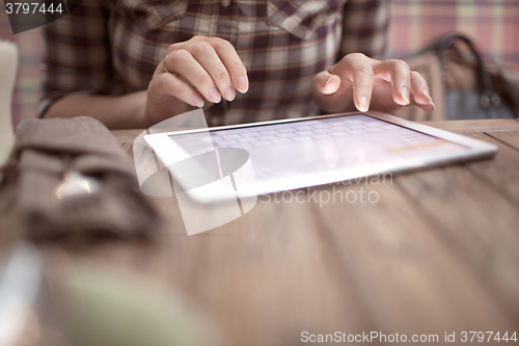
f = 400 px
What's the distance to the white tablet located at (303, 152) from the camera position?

Approx. 0.272 m.

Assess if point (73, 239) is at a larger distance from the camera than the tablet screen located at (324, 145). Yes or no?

No.

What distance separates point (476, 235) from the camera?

Approx. 0.187 m.

